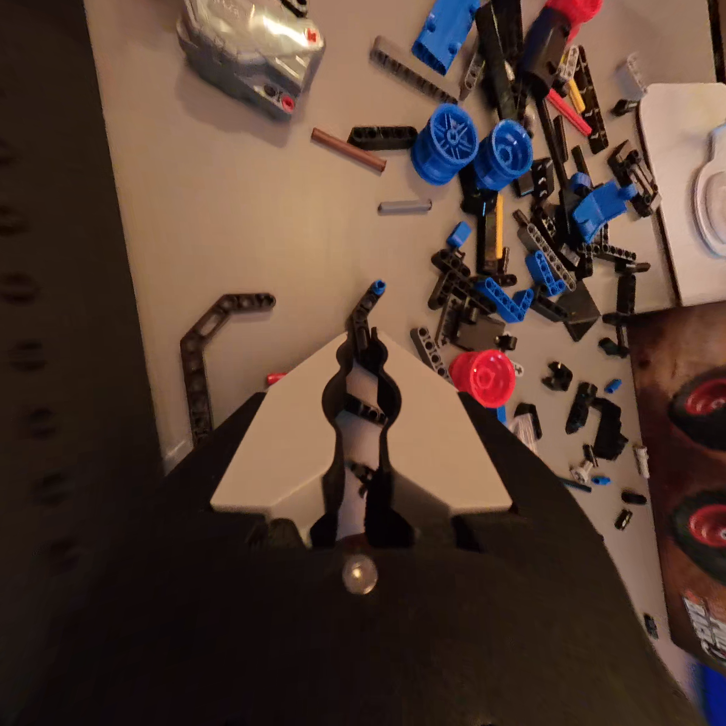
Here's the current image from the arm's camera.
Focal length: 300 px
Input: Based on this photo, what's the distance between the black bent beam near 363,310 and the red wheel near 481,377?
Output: ~0.078 m
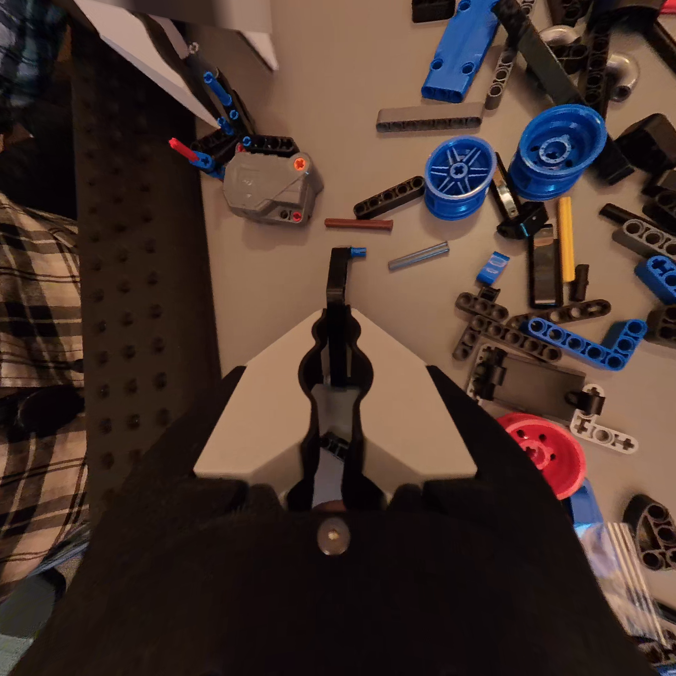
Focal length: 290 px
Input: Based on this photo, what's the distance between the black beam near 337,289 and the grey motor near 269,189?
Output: ~0.070 m
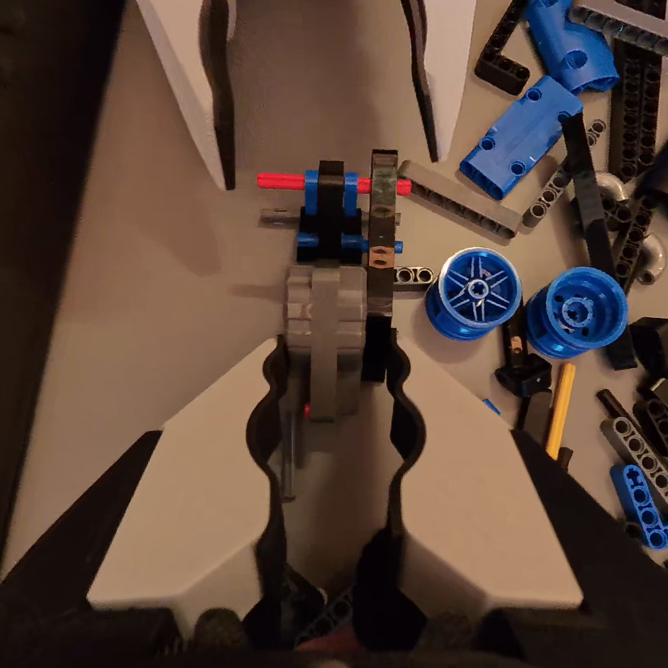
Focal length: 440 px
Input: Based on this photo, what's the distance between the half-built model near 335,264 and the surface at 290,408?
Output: ~0.060 m
